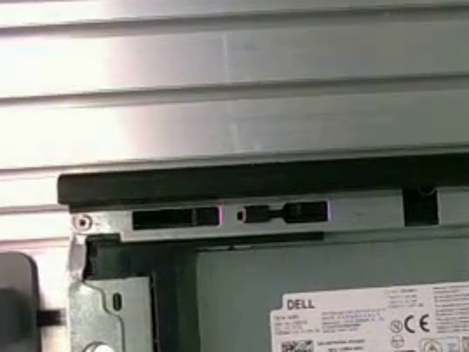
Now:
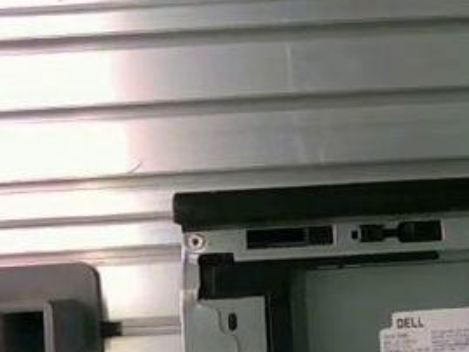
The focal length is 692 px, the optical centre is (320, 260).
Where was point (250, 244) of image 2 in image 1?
[136, 225]
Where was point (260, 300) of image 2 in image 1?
[145, 280]
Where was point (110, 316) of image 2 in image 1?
[46, 305]
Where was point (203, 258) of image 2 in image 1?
[90, 239]
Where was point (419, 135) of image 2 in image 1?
[355, 124]
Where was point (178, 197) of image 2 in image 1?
[64, 177]
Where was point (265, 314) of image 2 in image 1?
[150, 294]
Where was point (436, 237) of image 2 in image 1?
[322, 218]
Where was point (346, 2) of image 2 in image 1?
out of view
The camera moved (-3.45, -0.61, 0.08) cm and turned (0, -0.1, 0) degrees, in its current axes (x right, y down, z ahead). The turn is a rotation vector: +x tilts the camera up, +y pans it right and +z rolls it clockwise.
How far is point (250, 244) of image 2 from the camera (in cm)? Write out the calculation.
Match in image 1: (136, 225)
Lens distortion: small
With the camera's turn undone = (136, 225) rotated by (0, 0.1, 0) degrees = (137, 225)
Disparity in x = 137 - 250 = -113 px
Pixels from centre = 137 - 320 = -183 px
Depth = (focal length * move right - pixels from centre * move ahead) / disparity = (692 * (-3.45) - (-183) * 0.08) / (-113) = (-2387.4 - (-14.64)) / (-113) = -2372.76 / (-113) = 21.0 cm
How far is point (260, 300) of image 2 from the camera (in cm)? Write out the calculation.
Match in image 1: (145, 280)
Lens distortion: small
With the camera's turn undone = (145, 280) rotated by (0, 0.1, 0) degrees = (146, 280)
Disparity in x = 146 - 260 = -114 px
Pixels from centre = 146 - 320 = -174 px
Depth = (focal length * move right - pixels from centre * move ahead) / disparity = (692 * (-3.45) - (-174) * 0.08) / (-114) = (-2387.4 - (-13.92)) / (-114) = -2373.48 / (-114) = 20.8 cm
